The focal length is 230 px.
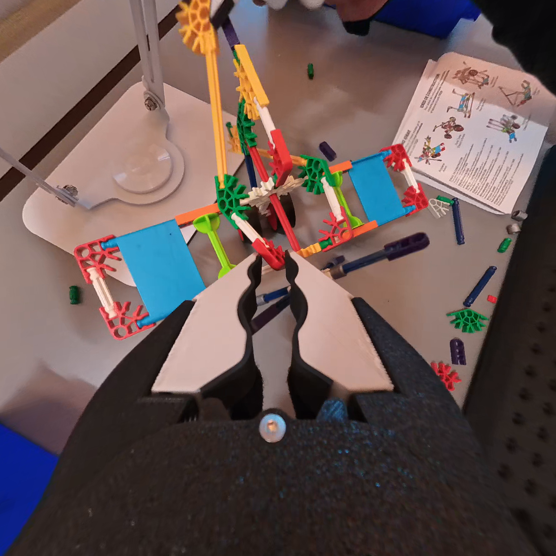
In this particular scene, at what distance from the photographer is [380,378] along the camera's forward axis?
65 mm

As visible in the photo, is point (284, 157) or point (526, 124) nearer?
point (284, 157)

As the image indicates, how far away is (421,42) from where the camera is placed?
32.4 centimetres

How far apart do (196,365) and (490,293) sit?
302mm

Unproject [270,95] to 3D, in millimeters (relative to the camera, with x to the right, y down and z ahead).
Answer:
(-9, -229, 292)

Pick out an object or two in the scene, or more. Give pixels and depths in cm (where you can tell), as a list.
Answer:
- counter (376, 300)
- booklet (475, 132): 27.3 cm
- rod-and-connector model (270, 186): 15.6 cm

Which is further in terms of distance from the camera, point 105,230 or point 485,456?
point 105,230

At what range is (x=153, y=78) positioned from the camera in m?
0.229

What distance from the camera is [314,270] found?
0.113 meters

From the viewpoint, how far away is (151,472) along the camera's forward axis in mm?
45

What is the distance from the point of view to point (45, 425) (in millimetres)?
199

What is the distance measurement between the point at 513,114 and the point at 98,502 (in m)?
0.456

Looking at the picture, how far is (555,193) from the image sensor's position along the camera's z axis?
254 millimetres

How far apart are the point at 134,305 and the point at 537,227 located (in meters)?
0.423

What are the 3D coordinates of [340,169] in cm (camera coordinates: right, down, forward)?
(4.9, -8.5, 18.4)

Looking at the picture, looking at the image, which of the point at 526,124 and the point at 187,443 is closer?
the point at 187,443

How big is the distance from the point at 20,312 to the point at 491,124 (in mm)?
542

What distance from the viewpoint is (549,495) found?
18.4 centimetres
